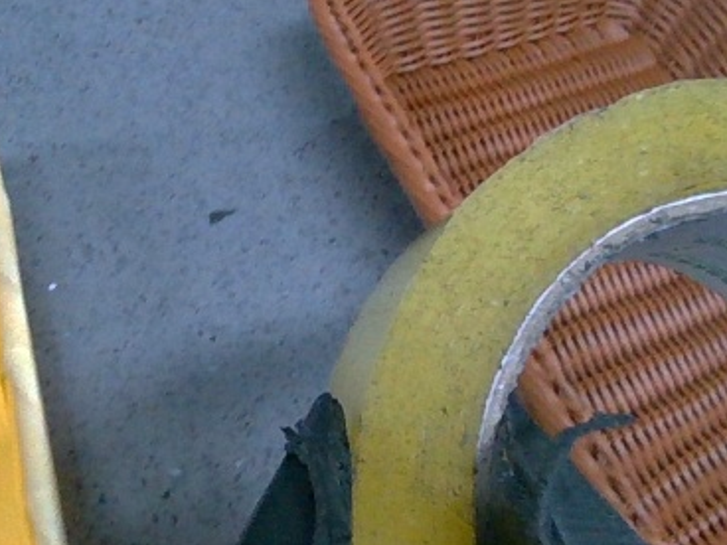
Question: I'd like the distance from the camera to the surface at (313, 506).
a. 122 mm
b. 77 mm
Answer: b. 77 mm

Question: What distance is the surface at (629, 233) from the camera at?
a. 97 mm
b. 66 mm
Answer: a. 97 mm

Question: Can you tell how much farther the camera is from the surface at (131, 36) than from the surface at (309, 320)?
a. 66 mm
b. 22 mm
c. 46 mm
d. 32 mm
Answer: a. 66 mm

Question: Is the surface at (463, 64) out past 1000 mm from the camera?
a. No
b. Yes
Answer: a. No

Question: Distance, the surface at (178, 405) to the surface at (463, 64)?
a. 236 mm
b. 429 mm
c. 130 mm
Answer: a. 236 mm

